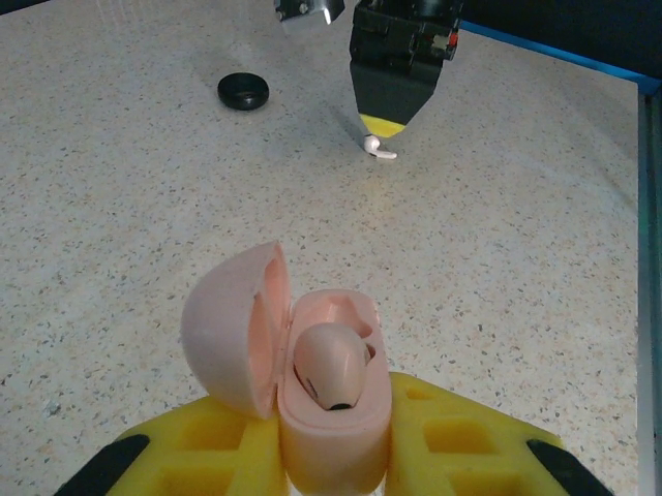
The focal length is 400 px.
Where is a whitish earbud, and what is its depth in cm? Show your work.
Position in the image: (332, 355)
Opposite edges: (332, 322), (332, 409)
Size in pixels = 409 - 322 = 87 px
Actual size ≈ 1.4 cm
Distance from the camera = focal length * actual size / size in pixels = 400 * 1.4 / 87 = 6.4 cm
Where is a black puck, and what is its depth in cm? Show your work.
Position in the image: (242, 90)
Opposite edges: (217, 91), (268, 91)
Size in pixels = 268 - 217 = 51 px
Actual size ≈ 4.8 cm
Distance from the camera = focal length * actual size / size in pixels = 400 * 4.8 / 51 = 37.6 cm
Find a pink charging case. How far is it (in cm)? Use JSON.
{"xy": [242, 328], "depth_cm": 6.2}
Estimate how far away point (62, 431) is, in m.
0.197
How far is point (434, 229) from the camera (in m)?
0.312
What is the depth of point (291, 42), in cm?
49.5
